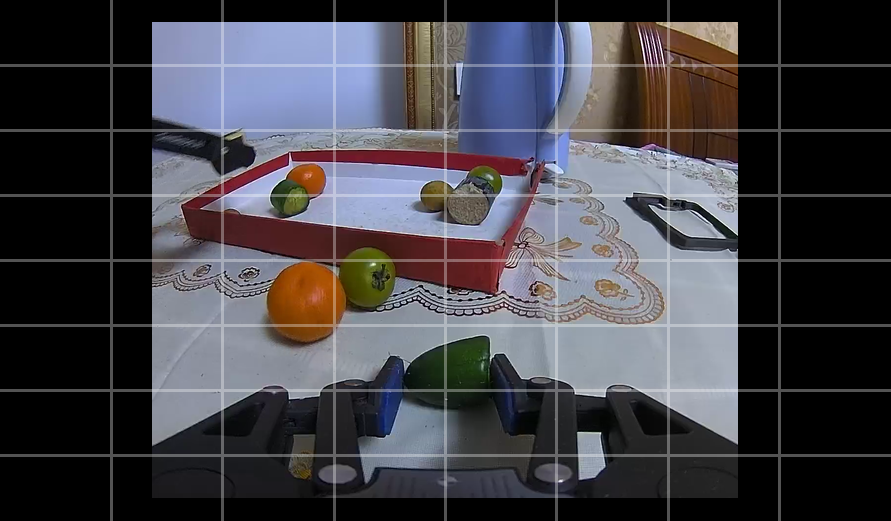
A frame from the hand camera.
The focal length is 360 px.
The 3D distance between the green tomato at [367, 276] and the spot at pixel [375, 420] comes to 0.12 m.
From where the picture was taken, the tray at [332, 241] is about 0.24 m away.
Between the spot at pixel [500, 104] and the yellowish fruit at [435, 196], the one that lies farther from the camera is the spot at pixel [500, 104].
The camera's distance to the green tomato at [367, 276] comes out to 0.20 m.
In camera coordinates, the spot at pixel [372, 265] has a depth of 0.20 m.
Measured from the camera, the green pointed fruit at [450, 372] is 0.13 m away.
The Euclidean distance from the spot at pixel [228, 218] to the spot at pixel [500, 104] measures 0.31 m.
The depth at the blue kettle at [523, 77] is 0.38 m.
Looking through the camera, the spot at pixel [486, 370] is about 0.13 m away.
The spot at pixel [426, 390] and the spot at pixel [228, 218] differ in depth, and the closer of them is the spot at pixel [426, 390].
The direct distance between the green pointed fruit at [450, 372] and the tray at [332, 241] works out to 0.15 m.
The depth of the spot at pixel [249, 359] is 0.18 m.
